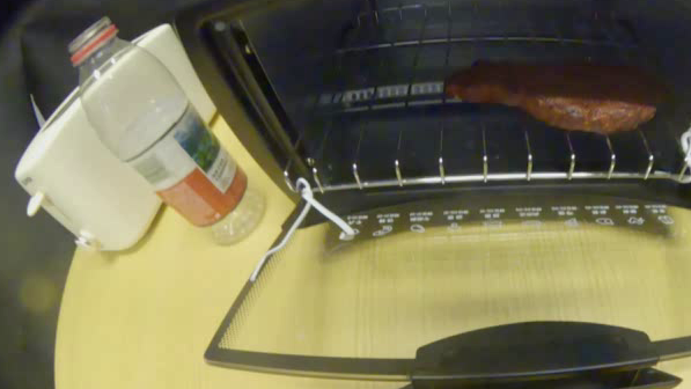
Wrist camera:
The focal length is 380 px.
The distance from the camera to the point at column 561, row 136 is 18.7 cm.
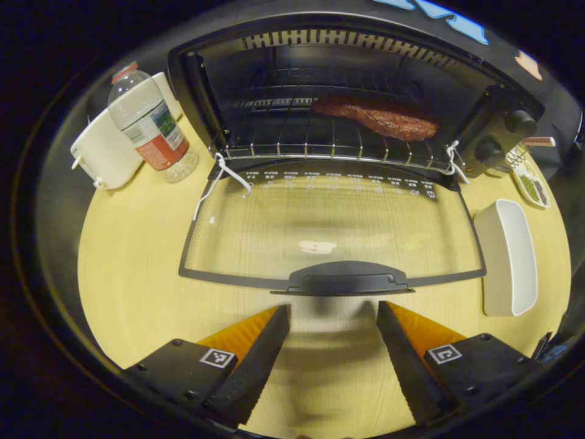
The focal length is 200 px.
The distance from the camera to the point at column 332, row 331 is 13.8 cm.
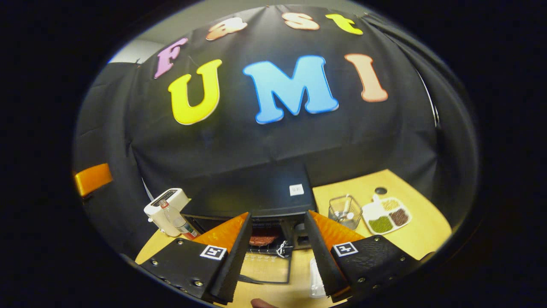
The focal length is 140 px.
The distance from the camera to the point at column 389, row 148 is 45.6 cm.
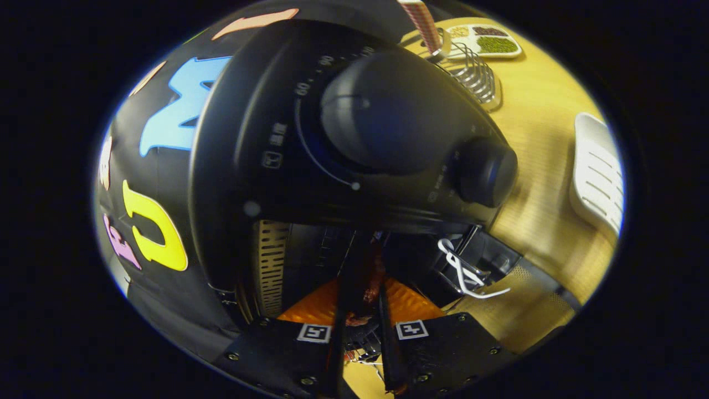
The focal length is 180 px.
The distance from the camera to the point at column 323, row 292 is 9.0 cm.
